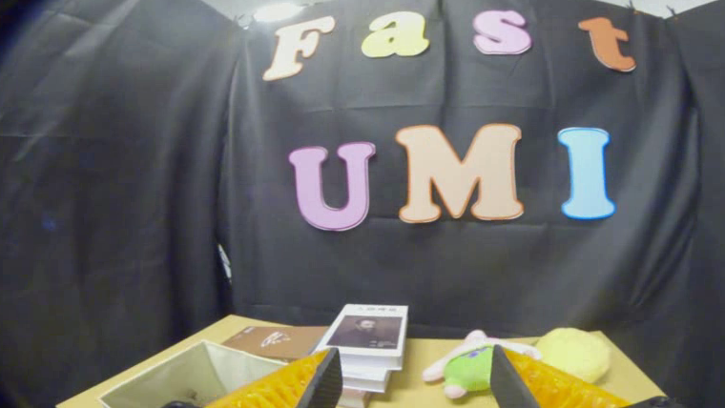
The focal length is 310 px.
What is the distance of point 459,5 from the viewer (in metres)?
0.91

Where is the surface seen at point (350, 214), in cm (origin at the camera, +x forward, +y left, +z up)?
(103.0, 4.0, -4.0)

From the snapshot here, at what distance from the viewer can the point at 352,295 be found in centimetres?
102.9

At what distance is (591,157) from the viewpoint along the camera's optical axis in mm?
742

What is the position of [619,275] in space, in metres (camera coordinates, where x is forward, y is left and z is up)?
(0.662, -0.740, -0.228)

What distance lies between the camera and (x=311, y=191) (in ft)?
3.55

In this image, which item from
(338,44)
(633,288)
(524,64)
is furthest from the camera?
(338,44)

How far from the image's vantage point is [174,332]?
0.83m

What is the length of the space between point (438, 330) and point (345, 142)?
2.552 feet

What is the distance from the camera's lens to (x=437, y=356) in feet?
2.10

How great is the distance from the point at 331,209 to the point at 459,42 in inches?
30.96

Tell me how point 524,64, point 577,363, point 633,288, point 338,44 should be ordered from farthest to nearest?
1. point 338,44
2. point 524,64
3. point 633,288
4. point 577,363

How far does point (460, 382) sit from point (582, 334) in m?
0.28

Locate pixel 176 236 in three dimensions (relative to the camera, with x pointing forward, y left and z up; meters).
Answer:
(0.953, 0.657, -0.109)

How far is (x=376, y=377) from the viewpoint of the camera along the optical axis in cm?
48.0

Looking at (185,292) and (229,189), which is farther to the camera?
(229,189)

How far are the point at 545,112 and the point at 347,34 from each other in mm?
790

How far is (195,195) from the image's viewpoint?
3.441ft

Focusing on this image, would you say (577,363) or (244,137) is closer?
(577,363)

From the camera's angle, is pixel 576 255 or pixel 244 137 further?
pixel 244 137

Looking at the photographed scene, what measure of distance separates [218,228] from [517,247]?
1.07 m

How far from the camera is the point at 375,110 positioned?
999mm

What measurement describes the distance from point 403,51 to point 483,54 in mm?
270
